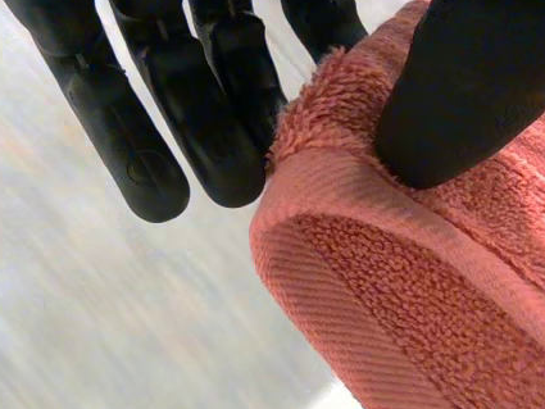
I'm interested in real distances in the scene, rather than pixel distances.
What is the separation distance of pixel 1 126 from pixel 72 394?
28.7 centimetres

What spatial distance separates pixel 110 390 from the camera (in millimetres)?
536

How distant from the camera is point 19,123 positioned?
52.7 centimetres

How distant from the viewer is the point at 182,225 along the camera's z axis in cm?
55.2

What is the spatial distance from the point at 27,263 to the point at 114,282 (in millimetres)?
89

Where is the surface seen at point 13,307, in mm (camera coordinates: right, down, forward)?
(-265, 105, 522)

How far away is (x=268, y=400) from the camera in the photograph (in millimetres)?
564

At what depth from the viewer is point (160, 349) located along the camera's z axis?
1.789ft

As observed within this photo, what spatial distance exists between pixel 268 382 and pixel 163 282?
0.163 metres

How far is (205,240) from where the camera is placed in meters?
0.556

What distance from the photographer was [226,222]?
561mm

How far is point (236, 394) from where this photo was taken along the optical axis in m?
0.558

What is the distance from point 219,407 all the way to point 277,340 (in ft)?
0.315

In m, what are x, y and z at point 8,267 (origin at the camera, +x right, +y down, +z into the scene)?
(-0.270, 0.065, 0.522)

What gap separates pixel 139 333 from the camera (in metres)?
0.542

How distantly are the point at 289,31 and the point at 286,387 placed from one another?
0.407 metres

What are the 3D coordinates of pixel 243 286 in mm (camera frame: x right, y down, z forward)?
(-32, 92, 562)

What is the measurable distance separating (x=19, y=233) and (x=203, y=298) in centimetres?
20.0
